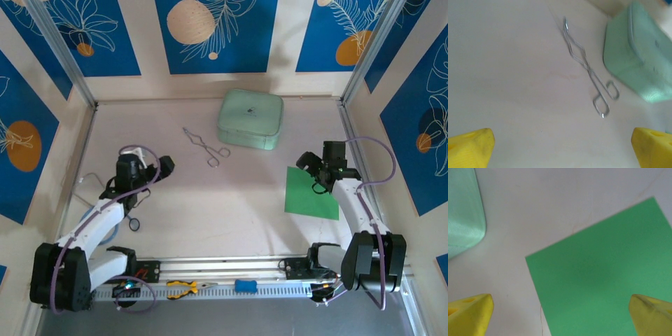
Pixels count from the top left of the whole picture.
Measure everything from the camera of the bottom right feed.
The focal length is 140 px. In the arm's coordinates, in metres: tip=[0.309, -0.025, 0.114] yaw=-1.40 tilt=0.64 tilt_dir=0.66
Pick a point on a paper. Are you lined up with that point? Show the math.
Paper: at (598, 290)
Going straight down, the gripper lands at: (585, 282)
Offset right in the image ~ 0.018 m
Offset up in the image ~ -0.009 m
Image right, in the arm's axes = (cos(yaw), sin(yaw)) = (cos(-1.40), sin(-1.40)) = (0.170, -0.985)
Image up, in the arm's axes = (-sin(yaw), cos(yaw)) = (0.985, 0.170)
Move = offset right * image right + offset up * image up = 0.018 * (0.170, -0.985) + (-0.009) * (0.985, 0.170) = (-0.006, -0.019) m
New position = tip + move = (0.309, -0.025) + (-0.006, -0.019) = (0.303, -0.044) m
Length of the move = sqrt((-0.006)**2 + (-0.019)**2) = 0.01992 m
Lined up (within 0.02 m)? 0.01992 < 0.02, so yes
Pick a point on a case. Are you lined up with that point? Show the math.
Case: at (462, 206)
Going straight down, the gripper lands at: (585, 282)
Offset right in the image ~ -0.184 m
Offset up in the image ~ 0.114 m
Image right, in the arm's axes = (cos(yaw), sin(yaw)) = (cos(-1.40), sin(-1.40)) = (0.170, -0.985)
Image up, in the arm's axes = (-sin(yaw), cos(yaw)) = (0.985, 0.170)
Move = offset right * image right + offset up * image up = -0.184 * (0.170, -0.985) + 0.114 * (0.985, 0.170) = (0.081, 0.201) m
New position = tip + move = (0.309, -0.025) + (0.081, 0.201) = (0.390, 0.176) m
Length of the move = sqrt(0.081**2 + 0.201**2) = 0.217 m
Lined up (within 0.02 m)? 0.217 >= 0.02, so no
